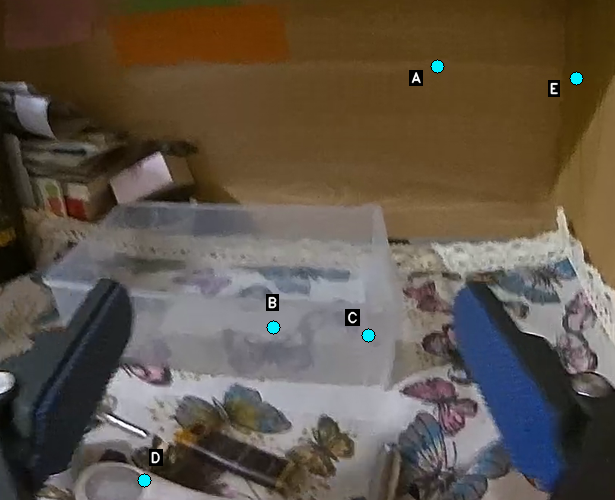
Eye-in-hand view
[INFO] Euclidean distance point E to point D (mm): 507
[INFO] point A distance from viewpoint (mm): 461
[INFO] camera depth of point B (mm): 309
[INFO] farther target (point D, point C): point C
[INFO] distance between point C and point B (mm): 62
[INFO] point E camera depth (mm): 410
